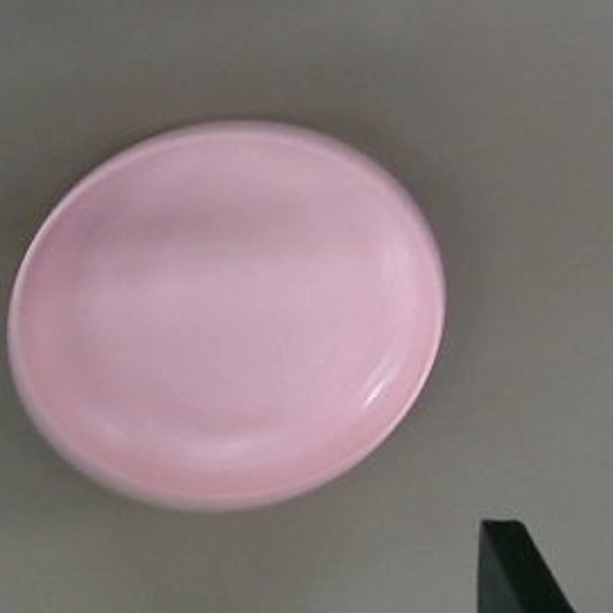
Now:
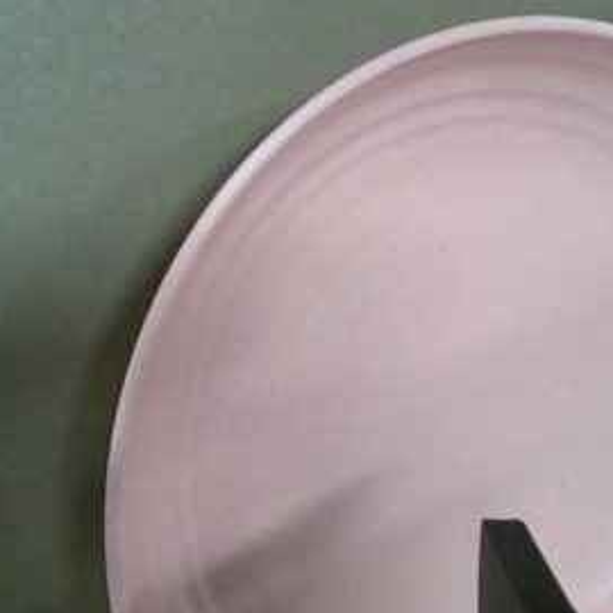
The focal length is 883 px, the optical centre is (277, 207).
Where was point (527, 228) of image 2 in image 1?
[266, 213]
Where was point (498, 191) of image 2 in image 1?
[252, 192]
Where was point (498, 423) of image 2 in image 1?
[230, 302]
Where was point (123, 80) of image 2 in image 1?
[57, 110]
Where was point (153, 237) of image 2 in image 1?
[62, 183]
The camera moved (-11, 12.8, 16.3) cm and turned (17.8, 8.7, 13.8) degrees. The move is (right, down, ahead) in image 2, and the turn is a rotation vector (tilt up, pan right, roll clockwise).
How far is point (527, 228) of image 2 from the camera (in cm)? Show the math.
Same point in image 1: (266, 213)
Lens distortion: small
Corrected for the turn = (266, 213) rotated by (-17.8, -8.7, -13.8) degrees = (163, 517)
Parallax in x = 163 − 527 = -364 px
Pixels from centre = 163 − 277 = -114 px
Depth = (focal length × move right − pixels from centre × move ahead) ÷ parallax = (883 × (-11) − (-114) × 16.3) ÷ (-364) = (-9713 − (-1858.2)) ÷ (-364) = -7854.8 ÷ (-364) = 21.6 cm
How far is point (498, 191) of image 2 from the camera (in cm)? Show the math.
Same point in image 1: (252, 192)
Lens distortion: small
Corrected for the turn = (252, 192) rotated by (-17.8, -8.7, -13.8) degrees = (144, 498)
Parallax in x = 144 − 498 = -354 px
Pixels from centre = 144 − 277 = -133 px
Depth = (focal length × move right − pixels from centre × move ahead) ÷ parallax = (883 × (-11) − (-133) × 16.3) ÷ (-354) = (-9713 − (-2167.9)) ÷ (-354) = -7545.1 ÷ (-354) = 21.3 cm
